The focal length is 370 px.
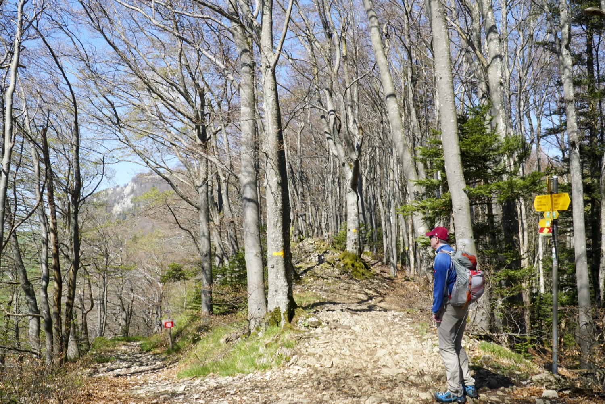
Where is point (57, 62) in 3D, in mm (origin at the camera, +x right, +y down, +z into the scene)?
(-5933, -3380, 8875)

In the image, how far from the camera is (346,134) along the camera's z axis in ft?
41.2

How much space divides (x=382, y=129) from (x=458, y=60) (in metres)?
4.71

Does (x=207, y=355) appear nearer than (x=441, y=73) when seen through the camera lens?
No

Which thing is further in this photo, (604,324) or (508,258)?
(508,258)

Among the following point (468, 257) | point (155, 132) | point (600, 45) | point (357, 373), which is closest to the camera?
point (468, 257)

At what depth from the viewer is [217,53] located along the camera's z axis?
11.1 m

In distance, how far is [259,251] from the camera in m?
8.02

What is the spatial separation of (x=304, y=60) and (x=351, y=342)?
7110 mm

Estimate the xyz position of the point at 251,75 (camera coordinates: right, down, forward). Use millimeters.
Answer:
(-1177, -2903, 8375)

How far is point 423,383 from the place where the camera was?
14.9 feet

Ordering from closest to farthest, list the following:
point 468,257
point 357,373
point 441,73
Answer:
point 468,257 < point 357,373 < point 441,73

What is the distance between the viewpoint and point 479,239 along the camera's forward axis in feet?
26.3

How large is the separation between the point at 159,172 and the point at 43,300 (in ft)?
16.6

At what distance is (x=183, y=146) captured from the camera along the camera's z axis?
1066 cm

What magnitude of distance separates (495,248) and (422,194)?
1.78m

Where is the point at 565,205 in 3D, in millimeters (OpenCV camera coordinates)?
(3986, 46, 5543)

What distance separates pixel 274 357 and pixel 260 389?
3.36ft

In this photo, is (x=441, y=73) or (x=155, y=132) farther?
(x=155, y=132)

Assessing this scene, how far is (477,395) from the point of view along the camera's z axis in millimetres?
4031

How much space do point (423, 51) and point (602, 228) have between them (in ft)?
27.1

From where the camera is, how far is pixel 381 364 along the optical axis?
5.36 metres

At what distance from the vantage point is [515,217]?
7.75m
